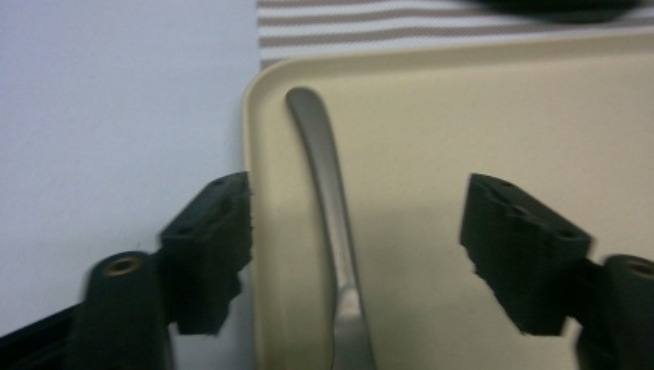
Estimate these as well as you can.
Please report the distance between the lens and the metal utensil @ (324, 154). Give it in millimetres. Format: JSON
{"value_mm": 150}

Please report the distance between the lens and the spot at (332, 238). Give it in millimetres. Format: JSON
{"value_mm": 128}

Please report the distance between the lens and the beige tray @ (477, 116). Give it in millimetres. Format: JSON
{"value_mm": 173}

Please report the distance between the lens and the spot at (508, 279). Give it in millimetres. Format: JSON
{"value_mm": 78}

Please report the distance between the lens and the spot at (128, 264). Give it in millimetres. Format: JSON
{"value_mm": 65}

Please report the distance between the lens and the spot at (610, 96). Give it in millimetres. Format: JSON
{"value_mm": 185}

